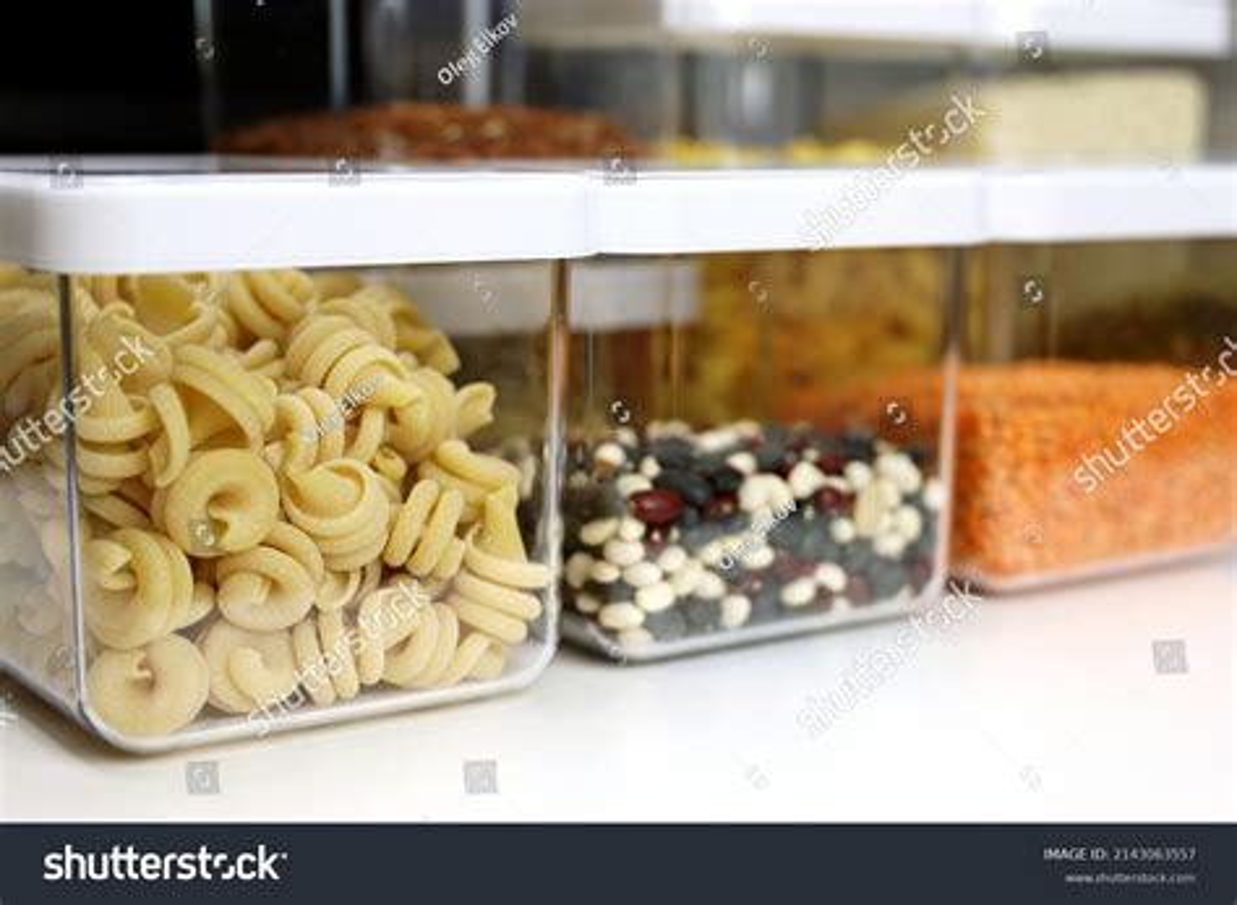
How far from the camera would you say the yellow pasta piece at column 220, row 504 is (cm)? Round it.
57cm

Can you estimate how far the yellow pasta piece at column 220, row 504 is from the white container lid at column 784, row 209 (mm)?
146mm

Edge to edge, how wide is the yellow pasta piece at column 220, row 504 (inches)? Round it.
1in

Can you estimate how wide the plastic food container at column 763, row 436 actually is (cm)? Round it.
9cm

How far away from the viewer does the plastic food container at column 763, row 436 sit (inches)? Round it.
26in

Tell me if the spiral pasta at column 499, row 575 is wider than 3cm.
no

